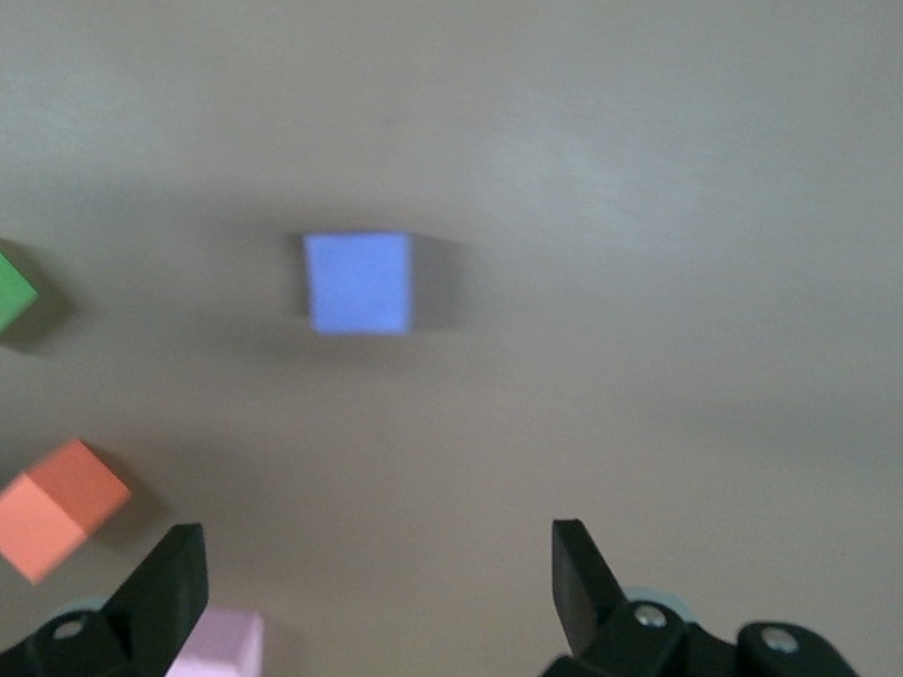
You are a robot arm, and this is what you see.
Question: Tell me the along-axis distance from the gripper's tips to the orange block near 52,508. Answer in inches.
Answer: About 9.1 in

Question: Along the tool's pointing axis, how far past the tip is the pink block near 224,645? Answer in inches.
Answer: About 10.3 in

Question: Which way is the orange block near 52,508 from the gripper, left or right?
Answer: Left

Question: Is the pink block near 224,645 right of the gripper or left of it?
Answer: Left

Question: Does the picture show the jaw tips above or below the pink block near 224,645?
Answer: Above

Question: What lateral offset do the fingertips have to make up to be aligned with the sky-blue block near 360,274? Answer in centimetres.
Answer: Left by 2.4 cm

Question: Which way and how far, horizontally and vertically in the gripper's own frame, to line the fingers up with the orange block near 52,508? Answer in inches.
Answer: Left by 9.5 in; down by 4.0 in

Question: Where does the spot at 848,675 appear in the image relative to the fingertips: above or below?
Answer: Below

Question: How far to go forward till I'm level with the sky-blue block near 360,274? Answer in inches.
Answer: About 8.3 in

